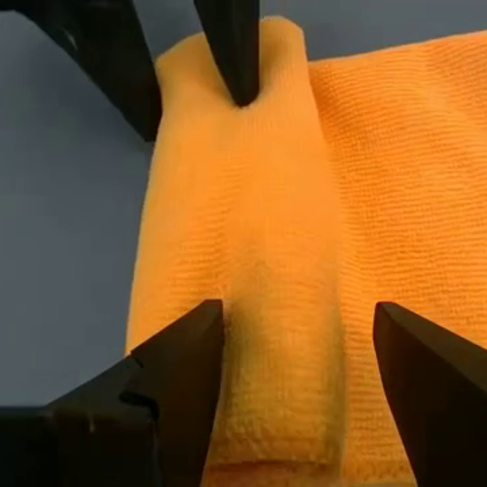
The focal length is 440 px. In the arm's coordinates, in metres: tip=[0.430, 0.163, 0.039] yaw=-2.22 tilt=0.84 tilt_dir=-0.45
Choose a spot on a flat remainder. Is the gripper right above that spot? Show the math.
Flat remainder: pixel (470, 203)
Spot straight below the gripper: (298, 323)
Gap right in the picture ~ 0.056 m
Gap up in the picture ~ 0.047 m
Picture right, in the arm's axes = (cos(yaw), sin(yaw)) = (cos(-2.22), sin(-2.22)) = (-0.605, -0.797)
Picture up, in the arm's axes = (-sin(yaw), cos(yaw)) = (0.797, -0.605)
Move = gap right * picture right + gap up * picture up = 0.056 * (-0.605, -0.797) + 0.047 * (0.797, -0.605) = (0.004, -0.073) m
Target = tip + move = (0.430, 0.163) + (0.004, -0.073) = (0.434, 0.090) m
Length of the move = sqrt(0.004**2 + (-0.073)**2) = 0.073 m
Lined up (within 0.02 m)? 0.073 >= 0.02, so no
